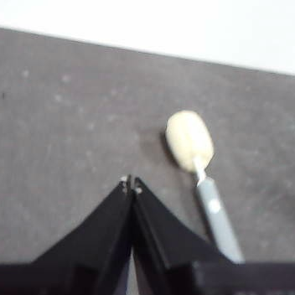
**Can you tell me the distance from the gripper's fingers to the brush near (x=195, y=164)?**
The separation between the fingertips and the brush near (x=195, y=164) measures 35.5 centimetres.

